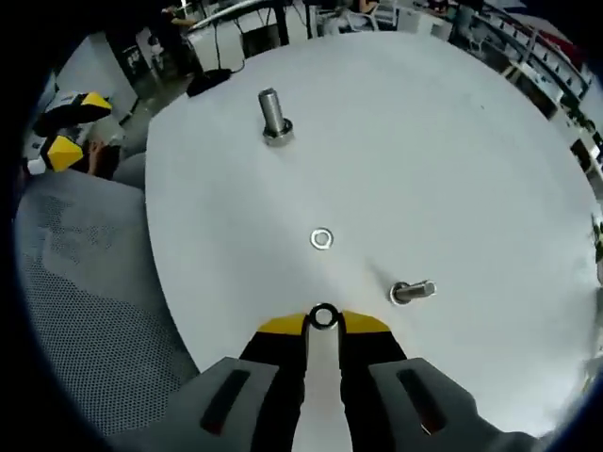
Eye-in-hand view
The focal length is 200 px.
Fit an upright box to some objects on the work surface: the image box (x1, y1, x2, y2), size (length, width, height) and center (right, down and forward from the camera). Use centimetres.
- silver metal bolt: [389, 280, 436, 305]; [1.7, 1.4, 6.1]; [7.1, 4.4, 11.2] cm

